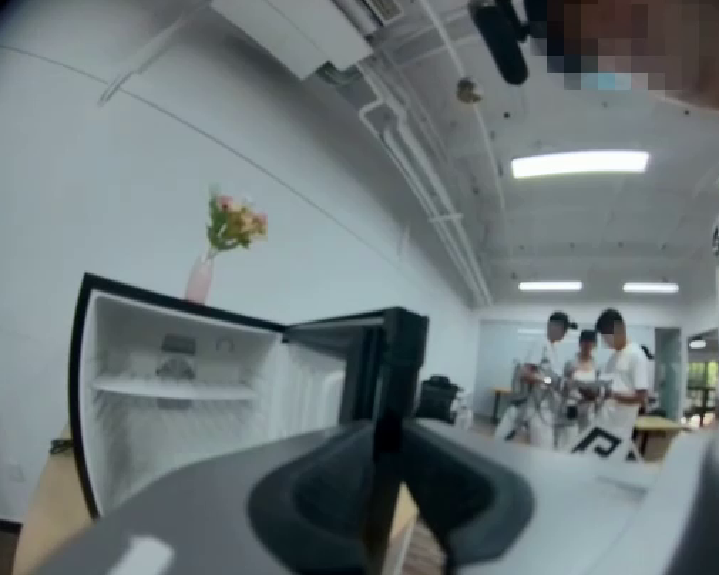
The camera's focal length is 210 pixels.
Operator: How much distance separates the camera from the spot at (489, 413)? Round it.
Robot: 377cm.
Operator: Find the depth of the spot at (231, 286). Round it.
Robot: 108cm.
Operator: Give me the depth of the spot at (390, 483). Round it.
Robot: 9cm.
Operator: distance camera the spot at (469, 147)
Round it.
Robot: 210cm.
Operator: What distance separates the spot at (340, 258) from the camera? Round it.
Robot: 175cm.
Operator: What is the depth value of the spot at (429, 303)? Round it.
Robot: 302cm.
Operator: Find the depth of the spot at (390, 281). Round it.
Robot: 229cm.
Operator: The spot at (390, 281) and the spot at (390, 483): distance? Round it.
Robot: 223cm.
